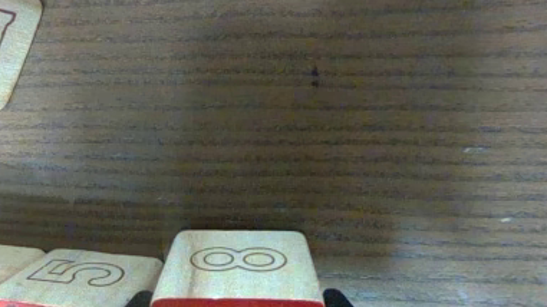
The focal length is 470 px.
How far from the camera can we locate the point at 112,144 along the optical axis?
0.361 feet

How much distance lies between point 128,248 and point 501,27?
99 millimetres

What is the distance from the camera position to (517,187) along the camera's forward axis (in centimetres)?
10.9

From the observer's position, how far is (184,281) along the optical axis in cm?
8.3

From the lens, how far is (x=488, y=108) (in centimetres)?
10.7

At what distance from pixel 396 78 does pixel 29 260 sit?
0.095 m

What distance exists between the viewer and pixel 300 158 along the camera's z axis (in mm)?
109

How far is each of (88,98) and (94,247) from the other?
0.123 ft

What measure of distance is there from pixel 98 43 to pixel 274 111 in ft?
0.147

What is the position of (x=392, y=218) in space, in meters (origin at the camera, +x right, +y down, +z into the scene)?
(0.027, 0.015, 0.110)

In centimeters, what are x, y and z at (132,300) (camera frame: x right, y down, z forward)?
(-2.7, 2.8, 8.7)

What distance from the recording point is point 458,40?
0.105 m

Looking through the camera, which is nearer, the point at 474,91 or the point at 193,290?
the point at 193,290

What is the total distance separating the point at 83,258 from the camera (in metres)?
0.108

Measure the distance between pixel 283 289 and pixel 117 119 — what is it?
58 mm

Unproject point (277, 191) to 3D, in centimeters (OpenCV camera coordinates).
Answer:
(0.1, 0.9, 11.0)

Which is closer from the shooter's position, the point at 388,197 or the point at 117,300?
the point at 117,300

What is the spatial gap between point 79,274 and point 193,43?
0.058m

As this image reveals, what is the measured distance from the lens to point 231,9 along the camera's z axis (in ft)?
0.345

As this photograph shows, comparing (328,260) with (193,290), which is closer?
(193,290)

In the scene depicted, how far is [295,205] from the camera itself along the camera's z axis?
0.363 feet
